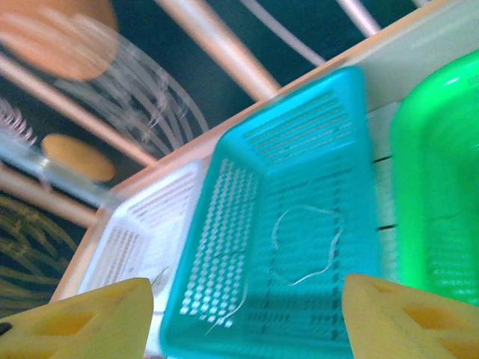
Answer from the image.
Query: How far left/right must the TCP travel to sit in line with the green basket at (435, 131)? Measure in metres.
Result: Around 0.186 metres right.
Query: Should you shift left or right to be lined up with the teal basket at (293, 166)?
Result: Looks like right.
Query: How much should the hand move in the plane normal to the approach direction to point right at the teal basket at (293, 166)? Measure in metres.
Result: You'd move 0.089 metres right and 0.127 metres down.
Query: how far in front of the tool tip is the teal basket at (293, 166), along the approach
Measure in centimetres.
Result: 39.3 centimetres more.
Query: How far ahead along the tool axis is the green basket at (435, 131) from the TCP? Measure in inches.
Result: 8.2 inches along the approach axis.
